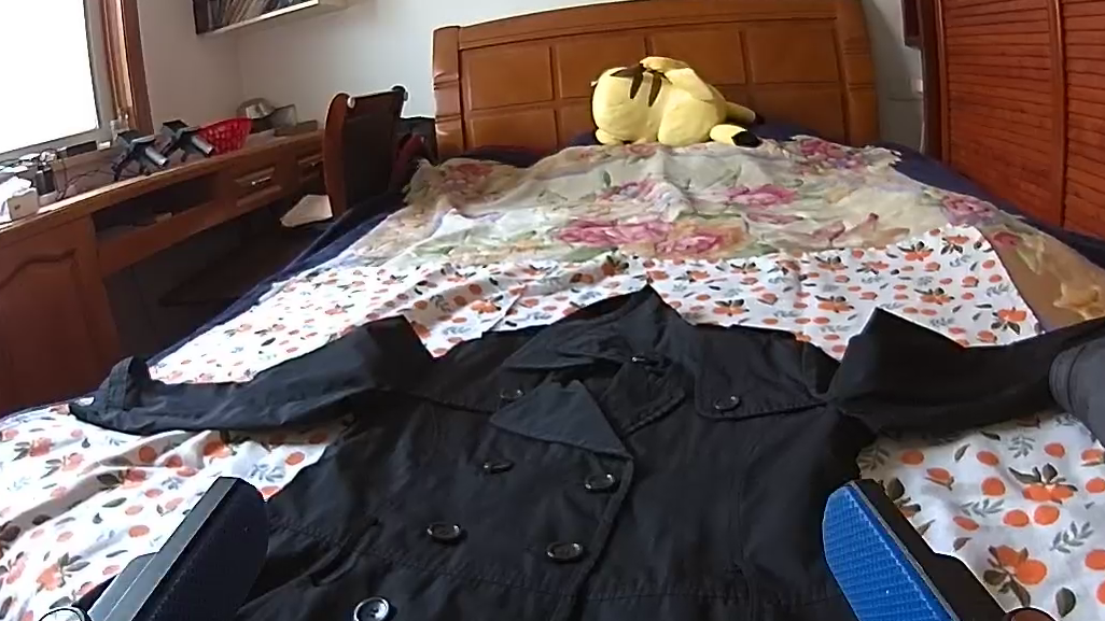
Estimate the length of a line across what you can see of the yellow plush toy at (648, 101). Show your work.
Actual size ≈ 36.1 cm
Edge pixels: (592, 101), (727, 101)
Size in pixels = 727 - 592 = 135 px
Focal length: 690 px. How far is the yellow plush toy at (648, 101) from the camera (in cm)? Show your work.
Distance from the camera = focal length · actual size / size in pixels = 690 · 36.1 / 135 = 184.5 cm
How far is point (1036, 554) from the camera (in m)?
0.29
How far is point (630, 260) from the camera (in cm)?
96.2
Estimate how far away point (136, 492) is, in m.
0.46
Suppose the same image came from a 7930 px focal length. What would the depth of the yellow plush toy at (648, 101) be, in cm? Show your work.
Distance from the camera = focal length · actual size / size in pixels = 7930 · 36.1 / 135 = 2120.5 cm
